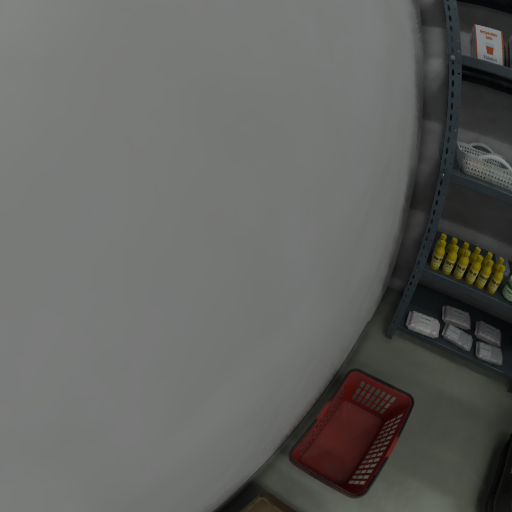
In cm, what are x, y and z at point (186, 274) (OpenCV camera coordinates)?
(-4.1, 1.1, 14.1)

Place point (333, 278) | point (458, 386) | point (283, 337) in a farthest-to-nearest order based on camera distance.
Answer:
point (458, 386) → point (333, 278) → point (283, 337)

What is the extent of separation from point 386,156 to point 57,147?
1.680ft

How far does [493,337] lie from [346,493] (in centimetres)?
106.8

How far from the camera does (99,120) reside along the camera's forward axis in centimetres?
7.4

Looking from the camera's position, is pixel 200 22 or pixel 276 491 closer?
pixel 200 22

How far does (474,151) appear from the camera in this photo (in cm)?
70.7

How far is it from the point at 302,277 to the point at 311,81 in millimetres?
200

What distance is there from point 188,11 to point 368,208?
41.0 cm

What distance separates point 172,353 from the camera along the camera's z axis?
0.153 meters

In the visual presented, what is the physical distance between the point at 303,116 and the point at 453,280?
97.8cm

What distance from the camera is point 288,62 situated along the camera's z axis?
13.8 centimetres

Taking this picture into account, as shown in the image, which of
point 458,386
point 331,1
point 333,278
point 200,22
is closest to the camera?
point 200,22

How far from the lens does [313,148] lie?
201 mm

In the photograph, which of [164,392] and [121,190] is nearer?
[121,190]

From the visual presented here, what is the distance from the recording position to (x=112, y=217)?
0.313 feet

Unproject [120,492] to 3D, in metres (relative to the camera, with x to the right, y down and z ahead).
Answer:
(-0.146, 0.255, 0.147)

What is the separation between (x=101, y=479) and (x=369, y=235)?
0.575m

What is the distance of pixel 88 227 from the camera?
88mm

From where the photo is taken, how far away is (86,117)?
0.228ft

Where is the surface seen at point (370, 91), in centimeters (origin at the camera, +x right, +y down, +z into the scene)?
(16.1, -23.1, 26.6)

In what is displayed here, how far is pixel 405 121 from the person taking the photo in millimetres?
508

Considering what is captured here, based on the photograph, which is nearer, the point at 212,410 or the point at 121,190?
the point at 121,190
